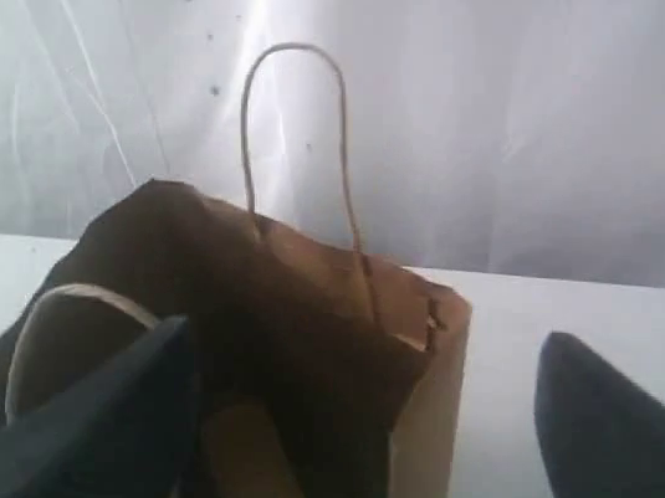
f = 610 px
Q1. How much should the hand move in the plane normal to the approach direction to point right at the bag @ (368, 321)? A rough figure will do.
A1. Go 1 mm right and 103 mm down.

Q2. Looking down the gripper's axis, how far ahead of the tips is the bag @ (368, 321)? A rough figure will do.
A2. 189 mm more.

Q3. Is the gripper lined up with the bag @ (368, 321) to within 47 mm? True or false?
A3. False

